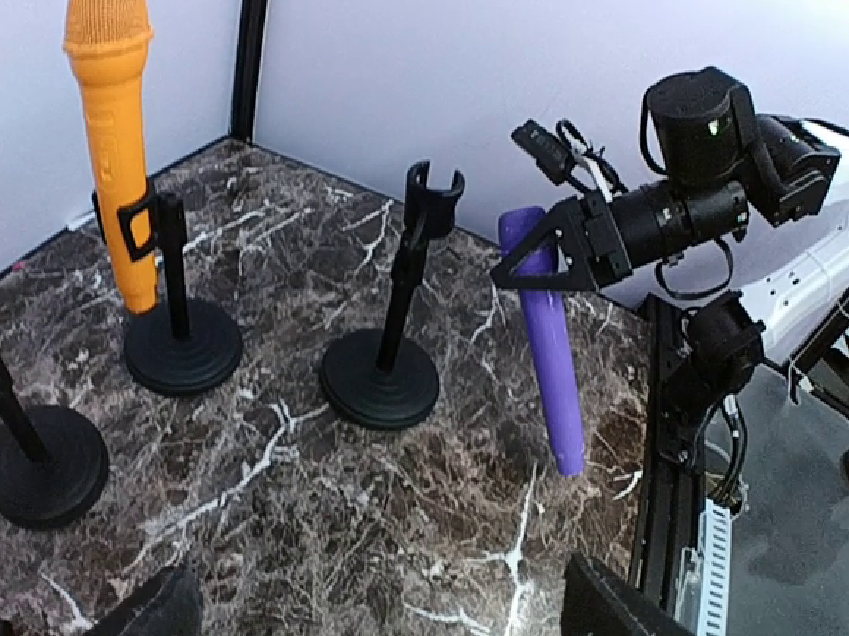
Q1. Facing the camera, which way do I nudge the orange mic at [110, 32] so it gets nearer the purple microphone at [543, 307], my right or left?
A1. left

Q2. Which side of the purple microphone at [543, 307] needs a block so the orange mic at [110, 32] can't slide sideways into it, right or left, from the camera's view?
A2. left

